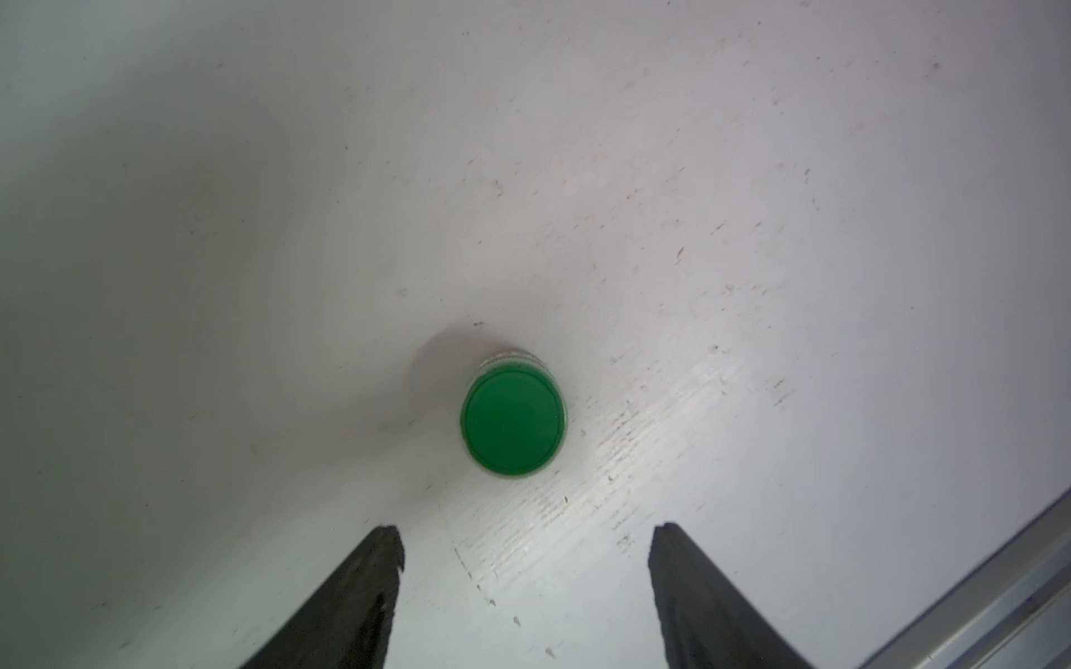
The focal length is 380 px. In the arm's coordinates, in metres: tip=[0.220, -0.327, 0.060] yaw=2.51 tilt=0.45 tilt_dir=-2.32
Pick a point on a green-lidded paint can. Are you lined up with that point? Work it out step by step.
Green-lidded paint can: pixel (515, 407)
Going straight down, the gripper lands at: (522, 464)
Offset right in the picture ≈ -0.003 m
Offset up in the picture ≈ 0.028 m
Picture right, in the arm's axes = (cos(yaw), sin(yaw)) = (cos(2.51), sin(2.51)) = (-0.807, 0.590)
Picture up, in the arm's axes = (-sin(yaw), cos(yaw)) = (-0.590, -0.807)
Move = offset right × picture right + offset up × picture up = -0.003 × (-0.807, 0.590) + 0.028 × (-0.590, -0.807) = (-0.014, -0.024) m
New position = tip + move = (0.220, -0.327) + (-0.014, -0.024) = (0.206, -0.351) m
Distance to move = √((-0.014)² + (-0.024)²) = 0.028 m
Lined up (within 0.02 m)? 0.028 ≥ 0.02, so no
